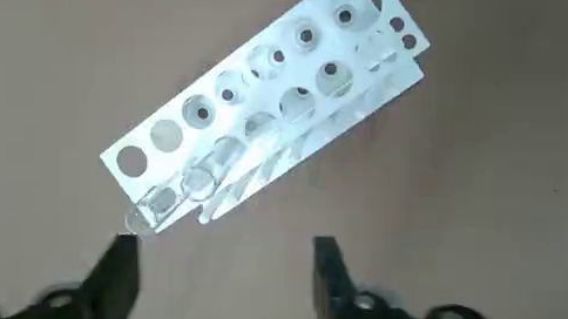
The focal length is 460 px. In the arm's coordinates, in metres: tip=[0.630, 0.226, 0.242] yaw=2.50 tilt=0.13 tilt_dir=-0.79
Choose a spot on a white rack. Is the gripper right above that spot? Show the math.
White rack: pixel (268, 95)
Spot straight below the gripper: (272, 159)
Offset right in the image: about -0.003 m
Offset up in the image: about 0.043 m
Image right, in the arm's axes = (cos(yaw), sin(yaw)) = (cos(2.50), sin(2.50)) = (-0.801, 0.598)
Image up, in the arm's axes = (-sin(yaw), cos(yaw)) = (-0.598, -0.801)
Move = offset right * image right + offset up * image up = -0.003 * (-0.801, 0.598) + 0.043 * (-0.598, -0.801) = (-0.023, -0.036) m
Goal = tip + move = (0.630, 0.226) + (-0.023, -0.036) = (0.607, 0.190) m
Distance to move = sqrt((-0.023)^2 + (-0.036)^2) = 0.043 m
Lined up (within 0.02 m)? 0.043 >= 0.02, so no
